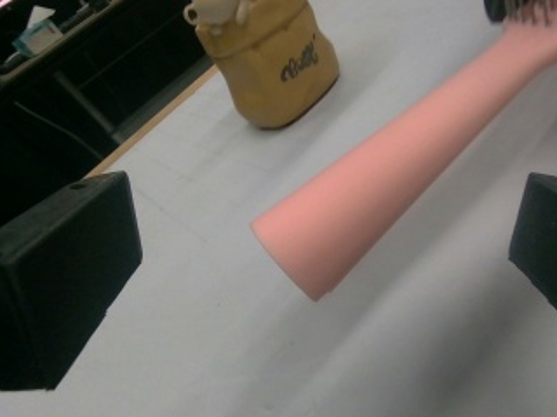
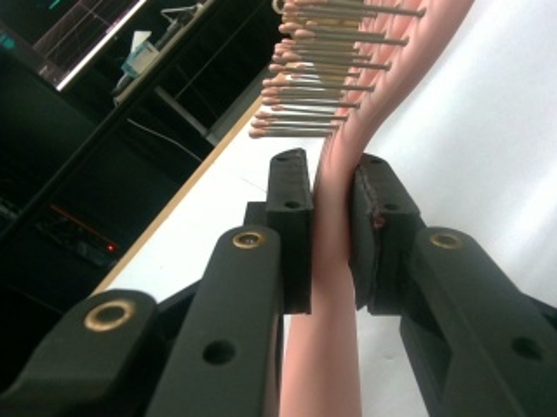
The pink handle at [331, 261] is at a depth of 10 cm.
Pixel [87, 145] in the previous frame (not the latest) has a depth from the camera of 156 cm.
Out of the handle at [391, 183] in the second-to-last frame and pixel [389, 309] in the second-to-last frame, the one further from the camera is pixel [389, 309] in the second-to-last frame.
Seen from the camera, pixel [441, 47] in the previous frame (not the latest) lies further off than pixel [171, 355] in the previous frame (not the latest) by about 6 cm.
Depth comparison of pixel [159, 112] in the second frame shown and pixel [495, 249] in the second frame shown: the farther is pixel [159, 112] in the second frame shown.
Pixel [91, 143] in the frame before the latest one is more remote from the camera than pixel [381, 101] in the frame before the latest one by 133 cm.
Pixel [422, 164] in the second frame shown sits 20 cm from the camera.
